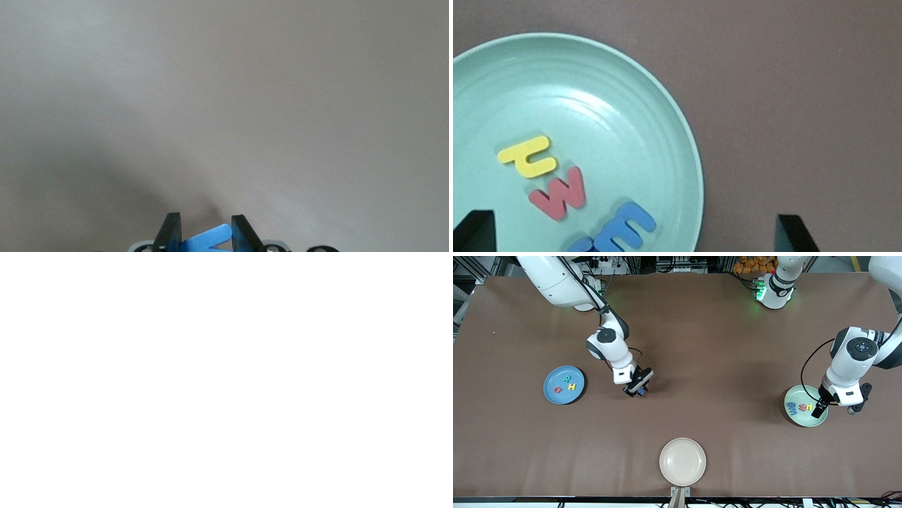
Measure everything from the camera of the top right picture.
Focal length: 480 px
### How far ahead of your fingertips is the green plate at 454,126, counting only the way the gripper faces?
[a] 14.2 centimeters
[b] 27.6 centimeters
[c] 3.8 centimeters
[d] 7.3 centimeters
[a] 14.2 centimeters

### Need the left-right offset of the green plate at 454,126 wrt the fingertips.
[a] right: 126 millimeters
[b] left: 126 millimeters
[b] left: 126 millimeters

